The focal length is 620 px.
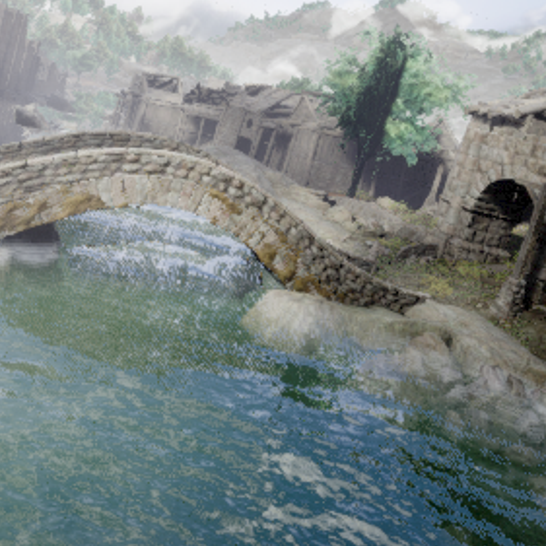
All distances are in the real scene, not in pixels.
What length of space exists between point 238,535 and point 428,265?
1820 centimetres

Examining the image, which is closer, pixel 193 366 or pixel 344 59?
pixel 193 366

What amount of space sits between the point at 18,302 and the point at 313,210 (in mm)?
22489

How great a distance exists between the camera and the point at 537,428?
1683cm

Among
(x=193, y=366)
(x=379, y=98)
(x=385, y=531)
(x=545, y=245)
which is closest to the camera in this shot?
(x=385, y=531)

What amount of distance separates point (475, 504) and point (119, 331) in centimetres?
973

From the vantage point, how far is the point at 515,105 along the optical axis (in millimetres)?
37374

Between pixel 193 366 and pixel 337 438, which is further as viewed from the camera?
pixel 193 366

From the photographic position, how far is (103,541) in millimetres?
10637

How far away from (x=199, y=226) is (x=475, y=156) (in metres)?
15.8

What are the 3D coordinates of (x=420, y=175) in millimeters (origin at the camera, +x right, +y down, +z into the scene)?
(12975, -8940, 55491)

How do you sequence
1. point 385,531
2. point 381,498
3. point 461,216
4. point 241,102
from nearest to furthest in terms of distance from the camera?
point 385,531 < point 381,498 < point 461,216 < point 241,102

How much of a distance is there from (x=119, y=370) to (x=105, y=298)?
469cm

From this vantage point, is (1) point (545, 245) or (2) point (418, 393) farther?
(1) point (545, 245)

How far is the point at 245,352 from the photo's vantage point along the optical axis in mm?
18915

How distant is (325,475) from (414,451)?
8.82 ft

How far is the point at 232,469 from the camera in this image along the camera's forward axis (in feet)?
44.3

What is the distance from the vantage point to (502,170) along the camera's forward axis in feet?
88.3

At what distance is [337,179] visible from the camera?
53190 millimetres

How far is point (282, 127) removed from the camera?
197 ft

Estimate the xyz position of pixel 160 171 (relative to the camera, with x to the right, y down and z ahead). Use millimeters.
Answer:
(-3449, -3132, 18486)

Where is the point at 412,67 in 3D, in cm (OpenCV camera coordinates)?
(1011, -1504, 4378)

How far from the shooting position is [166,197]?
18805 millimetres
